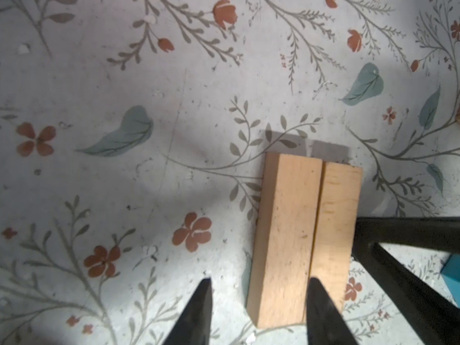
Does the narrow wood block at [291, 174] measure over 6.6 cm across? no
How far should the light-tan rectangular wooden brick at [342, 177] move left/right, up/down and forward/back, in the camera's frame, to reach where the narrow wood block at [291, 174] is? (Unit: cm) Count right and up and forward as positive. [-3, +0, -1]
